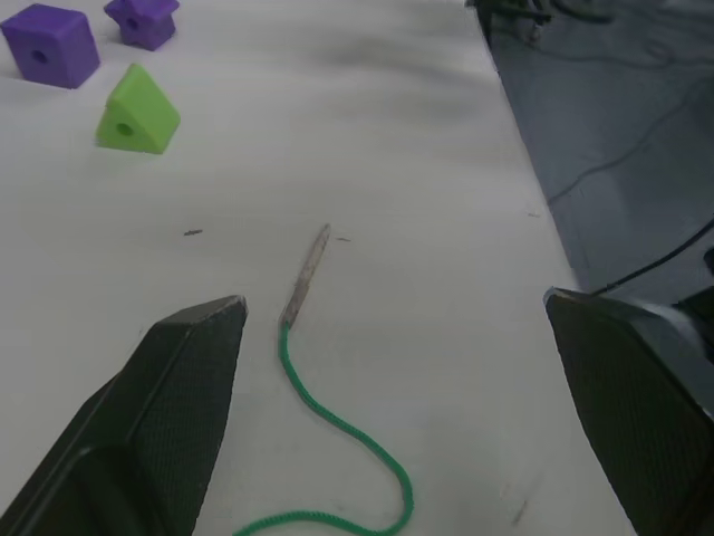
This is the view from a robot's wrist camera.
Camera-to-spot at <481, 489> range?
5.2 in
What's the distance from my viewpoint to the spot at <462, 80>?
11.6 in
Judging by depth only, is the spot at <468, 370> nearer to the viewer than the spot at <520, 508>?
Nope
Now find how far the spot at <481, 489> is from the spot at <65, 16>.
11.2 in
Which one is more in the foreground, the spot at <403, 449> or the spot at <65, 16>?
The spot at <403, 449>
